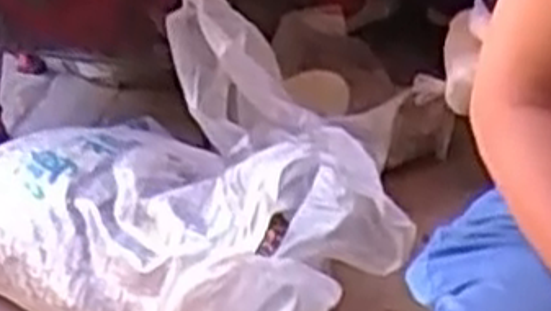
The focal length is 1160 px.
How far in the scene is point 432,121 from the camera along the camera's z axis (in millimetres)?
1588

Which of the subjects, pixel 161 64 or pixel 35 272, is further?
pixel 161 64

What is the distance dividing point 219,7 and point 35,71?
0.50 m

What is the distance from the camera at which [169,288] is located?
1.23 meters

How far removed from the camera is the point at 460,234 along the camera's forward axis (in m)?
0.88

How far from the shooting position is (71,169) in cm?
135.9

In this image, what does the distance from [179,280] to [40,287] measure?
0.553 feet

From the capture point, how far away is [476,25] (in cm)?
146.7

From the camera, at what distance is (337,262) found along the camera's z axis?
1.34m

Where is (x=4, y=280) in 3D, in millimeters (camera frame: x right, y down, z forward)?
(-308, 142, 1312)

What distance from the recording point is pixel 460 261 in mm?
860

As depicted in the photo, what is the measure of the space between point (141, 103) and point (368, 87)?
0.35m

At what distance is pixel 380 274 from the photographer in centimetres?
133.0

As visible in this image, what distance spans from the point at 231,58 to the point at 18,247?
345 millimetres

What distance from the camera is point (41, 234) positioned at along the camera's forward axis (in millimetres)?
1300

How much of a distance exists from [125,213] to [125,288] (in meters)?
0.09

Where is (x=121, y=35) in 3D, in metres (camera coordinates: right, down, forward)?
(-0.202, -0.158, 1.538)

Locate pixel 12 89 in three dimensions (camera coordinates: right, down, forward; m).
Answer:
(-0.406, -0.102, 1.798)

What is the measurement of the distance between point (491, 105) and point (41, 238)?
639mm
